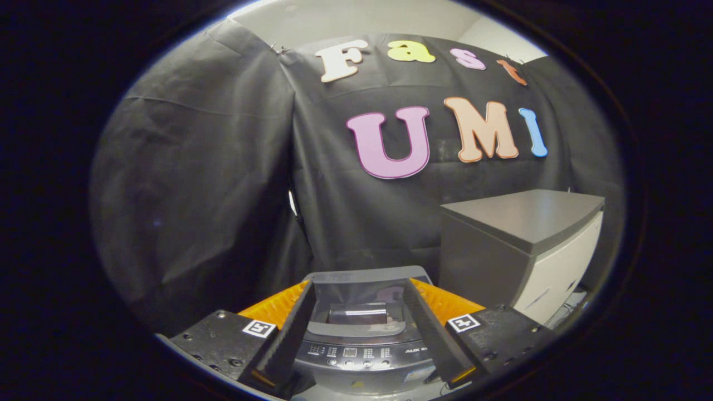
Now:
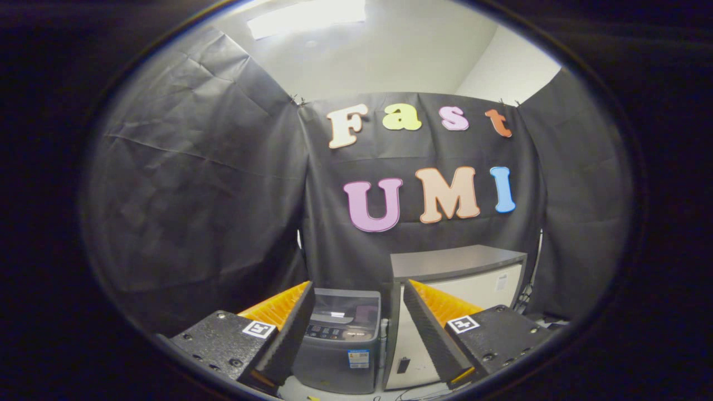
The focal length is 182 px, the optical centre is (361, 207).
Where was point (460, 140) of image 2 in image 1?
[481, 77]
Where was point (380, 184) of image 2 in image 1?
[398, 114]
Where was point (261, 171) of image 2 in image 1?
[229, 107]
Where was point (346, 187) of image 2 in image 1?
[351, 122]
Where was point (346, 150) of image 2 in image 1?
[345, 81]
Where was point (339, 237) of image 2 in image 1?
[348, 192]
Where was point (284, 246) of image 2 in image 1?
[271, 216]
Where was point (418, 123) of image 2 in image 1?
[431, 57]
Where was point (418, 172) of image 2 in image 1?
[446, 101]
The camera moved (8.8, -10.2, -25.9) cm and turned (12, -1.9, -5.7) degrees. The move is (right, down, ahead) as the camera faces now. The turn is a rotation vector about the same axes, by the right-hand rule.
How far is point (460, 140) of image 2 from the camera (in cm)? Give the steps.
In image 1: (481, 77)
Lens distortion: too large to triangulate
Estimated depth ≈ 83.4 cm
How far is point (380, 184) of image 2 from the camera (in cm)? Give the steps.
In image 1: (398, 114)
Lens distortion: too large to triangulate
Estimated depth ≈ 88.2 cm
